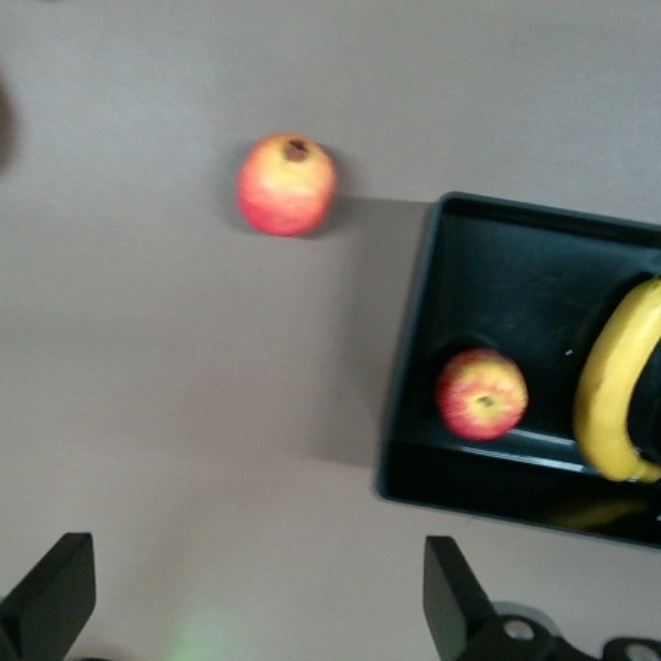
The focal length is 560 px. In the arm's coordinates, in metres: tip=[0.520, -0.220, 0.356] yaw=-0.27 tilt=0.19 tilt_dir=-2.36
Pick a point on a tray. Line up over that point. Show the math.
Tray: at (515, 278)
Spot straight below the gripper: (320, 320)
Error right in the image ≈ 0.171 m
Error up in the image ≈ 0.037 m
Image right, in the arm's axes = (cos(yaw), sin(yaw)) = (cos(-0.27), sin(-0.27)) = (0.964, -0.267)
Image up, in the arm's axes = (-sin(yaw), cos(yaw)) = (0.267, 0.964)
Move = error right * image right + error up * image up = 0.171 * (0.964, -0.267) + 0.037 * (0.267, 0.964) = (0.175, -0.010) m
Target = tip + move = (0.520, -0.220) + (0.175, -0.010) = (0.695, -0.230) m
Distance to move = sqrt(0.175^2 + (-0.010)^2) = 0.175 m
Lined up before moving (within 0.02 m)? 0.175 >= 0.02, so no
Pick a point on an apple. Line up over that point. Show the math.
Apple: at (287, 180)
Spot straight below the gripper: (320, 320)
Error right in the image ≈ -0.019 m
Error up in the image ≈ 0.121 m
Image right, in the arm's axes = (cos(yaw), sin(yaw)) = (cos(-0.27), sin(-0.27)) = (0.964, -0.267)
Image up, in the arm's axes = (-sin(yaw), cos(yaw)) = (0.267, 0.964)
Move = error right * image right + error up * image up = -0.019 * (0.964, -0.267) + 0.121 * (0.267, 0.964) = (0.014, 0.122) m
Target = tip + move = (0.520, -0.220) + (0.014, 0.122) = (0.534, -0.098) m
Distance to move = sqrt(0.014^2 + 0.122^2) = 0.123 m
Lined up before moving (within 0.02 m)? 0.123 >= 0.02, so no
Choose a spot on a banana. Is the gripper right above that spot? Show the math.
Banana: at (625, 346)
Spot straight below the gripper: (320, 320)
Error right in the image ≈ 0.253 m
Error up in the image ≈ -0.015 m
Image right, in the arm's axes = (cos(yaw), sin(yaw)) = (cos(-0.27), sin(-0.27)) = (0.964, -0.267)
Image up, in the arm's axes = (-sin(yaw), cos(yaw)) = (0.267, 0.964)
Move = error right * image right + error up * image up = 0.253 * (0.964, -0.267) + (-0.015) * (0.267, 0.964) = (0.240, -0.082) m
Target = tip + move = (0.520, -0.220) + (0.240, -0.082) = (0.760, -0.302) m
Distance to move = sqrt(0.240^2 + (-0.082)^2) = 0.254 m
Lined up (within 0.02 m)? 0.254 >= 0.02, so no
